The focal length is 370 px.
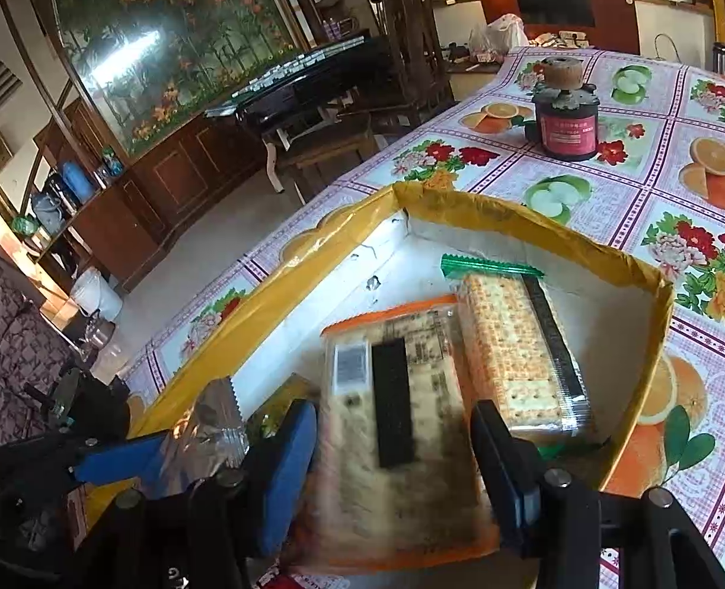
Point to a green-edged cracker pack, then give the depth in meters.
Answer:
(520, 351), 0.142 meters

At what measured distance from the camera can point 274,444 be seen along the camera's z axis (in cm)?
9.0

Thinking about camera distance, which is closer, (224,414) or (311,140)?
(224,414)

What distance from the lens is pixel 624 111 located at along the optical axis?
0.901 ft

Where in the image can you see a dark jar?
(565, 119)

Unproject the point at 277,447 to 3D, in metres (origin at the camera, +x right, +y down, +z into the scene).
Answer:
(-0.023, 0.040, 0.089)

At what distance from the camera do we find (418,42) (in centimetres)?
123.7

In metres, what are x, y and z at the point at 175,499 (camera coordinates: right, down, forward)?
(-0.047, 0.049, 0.070)

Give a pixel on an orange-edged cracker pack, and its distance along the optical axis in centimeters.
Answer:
(396, 416), 13.4 centimeters

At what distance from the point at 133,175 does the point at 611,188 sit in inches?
111.45

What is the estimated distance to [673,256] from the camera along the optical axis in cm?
16.8

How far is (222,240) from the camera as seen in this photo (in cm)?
217.3

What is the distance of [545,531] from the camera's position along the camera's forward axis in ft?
0.19

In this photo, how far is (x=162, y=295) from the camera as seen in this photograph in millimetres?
2054

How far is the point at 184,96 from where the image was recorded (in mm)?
2301

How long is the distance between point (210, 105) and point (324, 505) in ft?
10.09

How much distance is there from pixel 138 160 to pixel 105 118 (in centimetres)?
46.5

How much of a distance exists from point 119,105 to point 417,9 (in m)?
2.21

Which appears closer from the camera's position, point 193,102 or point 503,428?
point 503,428

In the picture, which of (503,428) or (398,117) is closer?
(503,428)
